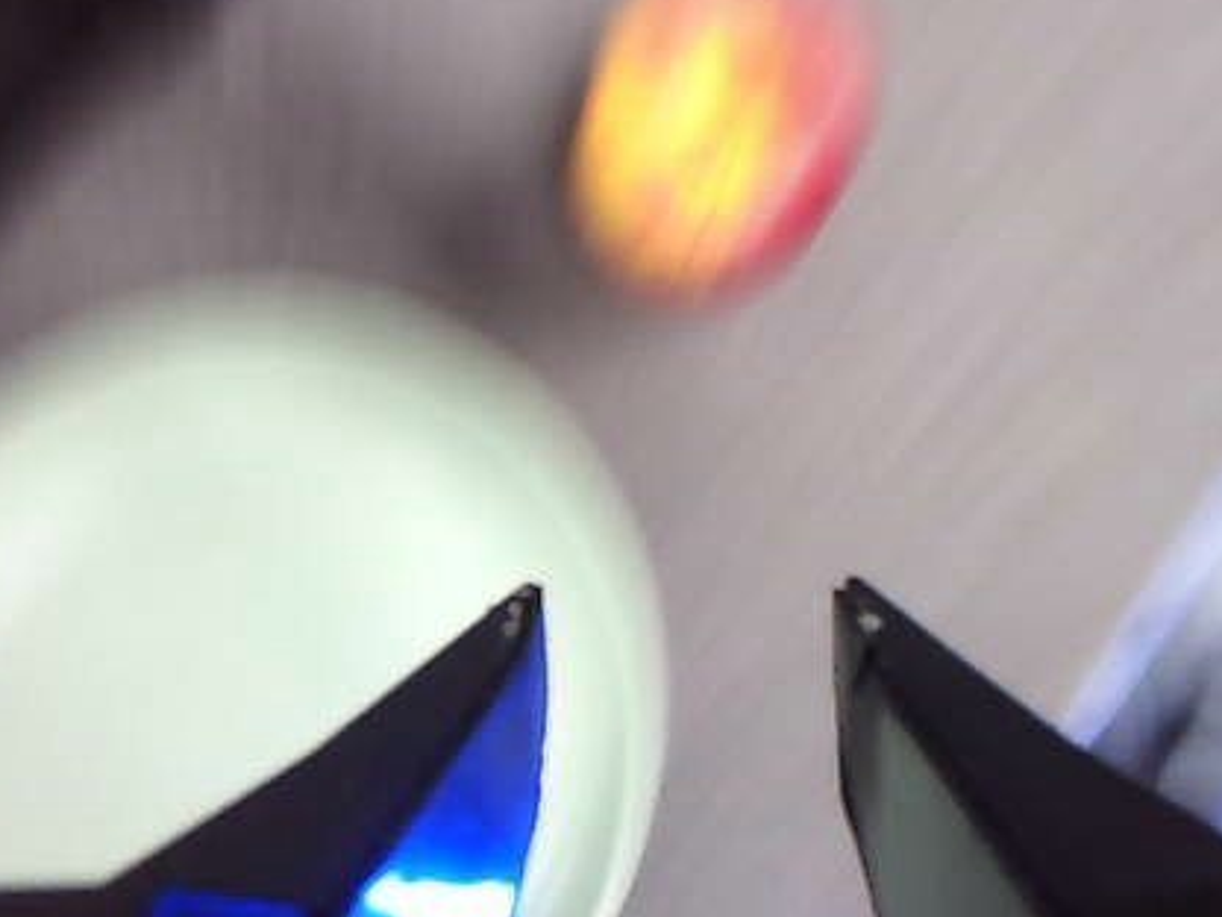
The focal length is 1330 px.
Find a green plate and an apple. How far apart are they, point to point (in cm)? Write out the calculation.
Green plate: at (201, 592), depth ≈ 34.0 cm
Apple: at (715, 116), depth ≈ 31.2 cm
Offset in the image plane ≈ 17.4 cm
Depth offset = 34.0 - 31.2 = 2.8 cm
Total distance = √(offset in the image plane² + depth offset²) = √(17.4² + 2.8²) = 17.6 cm
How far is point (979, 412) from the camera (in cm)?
36.5
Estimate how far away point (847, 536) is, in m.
0.357
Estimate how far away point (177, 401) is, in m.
0.346
